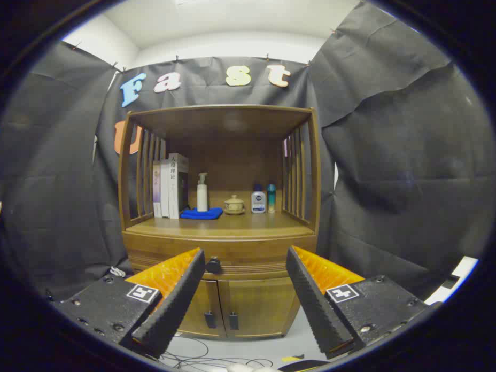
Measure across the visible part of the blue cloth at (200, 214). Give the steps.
Physical size ≈ 15.5 cm
Opposite edges: (180, 215), (221, 213)
Size in pixels = sqrt((221 - 180)^2 + (215 - 213)^2) = 41 px
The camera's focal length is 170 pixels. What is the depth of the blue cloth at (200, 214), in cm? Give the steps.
Depth = focal length * physical size / size in pixels = 170 * 15.5 / 41 = 64.3 cm
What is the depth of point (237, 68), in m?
1.142
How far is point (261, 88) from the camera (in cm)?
113.0
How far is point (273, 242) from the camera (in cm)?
40.4
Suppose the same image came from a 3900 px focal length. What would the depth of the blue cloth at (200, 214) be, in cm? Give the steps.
Depth = focal length * physical size / size in pixels = 3900 * 15.5 / 41 = 1474.4 cm
